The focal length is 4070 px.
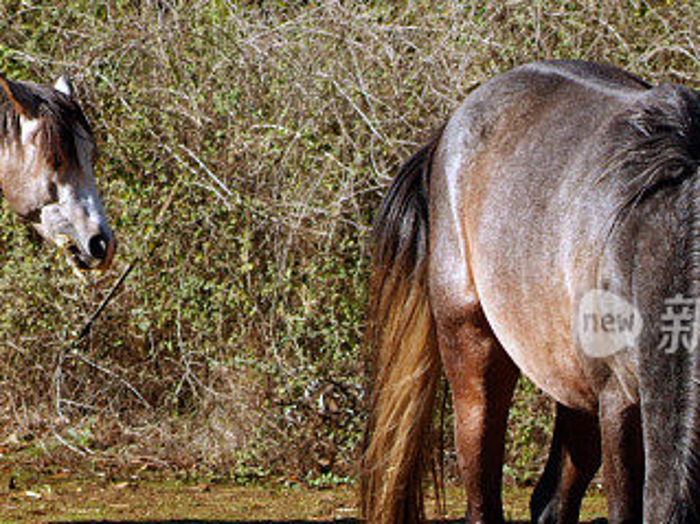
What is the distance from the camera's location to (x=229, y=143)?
840 inches

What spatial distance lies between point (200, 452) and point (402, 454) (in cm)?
1045

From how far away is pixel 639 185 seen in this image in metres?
8.78

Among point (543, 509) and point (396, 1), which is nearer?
point (543, 509)

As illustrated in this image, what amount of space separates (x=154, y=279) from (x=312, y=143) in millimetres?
1486

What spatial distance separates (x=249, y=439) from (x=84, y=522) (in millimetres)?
2815

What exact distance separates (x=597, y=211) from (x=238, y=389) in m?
12.0

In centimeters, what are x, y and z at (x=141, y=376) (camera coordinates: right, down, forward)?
(-114, 62, 2220)

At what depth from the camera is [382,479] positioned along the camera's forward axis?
36.0ft

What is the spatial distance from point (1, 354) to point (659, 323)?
14.5 meters

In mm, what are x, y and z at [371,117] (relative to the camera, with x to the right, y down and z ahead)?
(108, -717, 20174)

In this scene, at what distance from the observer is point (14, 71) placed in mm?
23164

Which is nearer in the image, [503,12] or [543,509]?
[543,509]

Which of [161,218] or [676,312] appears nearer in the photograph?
[676,312]

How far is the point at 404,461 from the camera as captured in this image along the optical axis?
10891 mm

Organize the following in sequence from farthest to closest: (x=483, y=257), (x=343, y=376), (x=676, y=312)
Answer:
(x=343, y=376) > (x=483, y=257) > (x=676, y=312)

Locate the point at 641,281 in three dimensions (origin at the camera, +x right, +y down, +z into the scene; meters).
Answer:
(0.60, 0.04, 8.46)

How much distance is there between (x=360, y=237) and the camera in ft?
66.5

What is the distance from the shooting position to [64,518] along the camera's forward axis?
18494mm

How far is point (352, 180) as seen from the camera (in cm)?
2031

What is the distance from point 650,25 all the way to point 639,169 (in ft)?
37.7

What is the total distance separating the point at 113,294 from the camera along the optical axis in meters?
21.6

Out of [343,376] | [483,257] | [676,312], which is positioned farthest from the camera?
[343,376]
